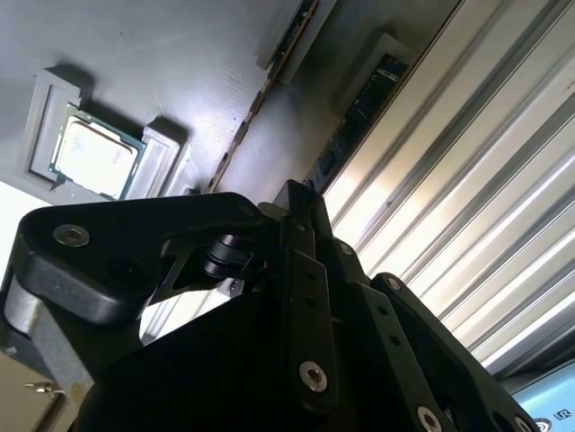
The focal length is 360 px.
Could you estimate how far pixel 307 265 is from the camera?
9.3 centimetres

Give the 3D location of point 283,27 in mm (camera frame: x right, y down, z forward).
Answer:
(-1, -79, 150)

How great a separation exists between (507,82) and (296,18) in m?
0.103

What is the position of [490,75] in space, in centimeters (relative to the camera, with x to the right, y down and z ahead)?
(9.5, -6.5, 16.4)

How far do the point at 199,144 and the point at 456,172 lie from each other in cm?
13.4

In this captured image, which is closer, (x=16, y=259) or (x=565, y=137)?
(x=16, y=259)

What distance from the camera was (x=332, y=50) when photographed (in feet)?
0.510

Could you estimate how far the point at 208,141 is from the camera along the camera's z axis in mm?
173

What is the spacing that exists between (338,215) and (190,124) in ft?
0.302

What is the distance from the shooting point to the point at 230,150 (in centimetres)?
17.6

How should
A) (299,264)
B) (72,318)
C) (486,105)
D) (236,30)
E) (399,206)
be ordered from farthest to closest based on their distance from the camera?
(399,206) → (486,105) → (236,30) → (299,264) → (72,318)

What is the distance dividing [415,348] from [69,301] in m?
0.083

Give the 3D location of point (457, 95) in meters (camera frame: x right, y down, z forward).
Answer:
(0.082, -0.057, 0.168)

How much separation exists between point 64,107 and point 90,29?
36 mm

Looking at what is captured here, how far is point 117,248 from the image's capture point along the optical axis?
75 millimetres

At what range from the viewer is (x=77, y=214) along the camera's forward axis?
3.06 inches

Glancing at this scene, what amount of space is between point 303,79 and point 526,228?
6.03 inches

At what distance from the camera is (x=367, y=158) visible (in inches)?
7.23

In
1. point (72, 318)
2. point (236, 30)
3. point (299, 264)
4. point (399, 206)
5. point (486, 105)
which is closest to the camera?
point (72, 318)

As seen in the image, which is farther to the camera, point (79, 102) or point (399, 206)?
point (399, 206)

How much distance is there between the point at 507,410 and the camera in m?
0.076

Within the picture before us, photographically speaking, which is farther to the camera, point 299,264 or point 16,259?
point 299,264

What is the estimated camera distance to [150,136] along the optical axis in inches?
6.39
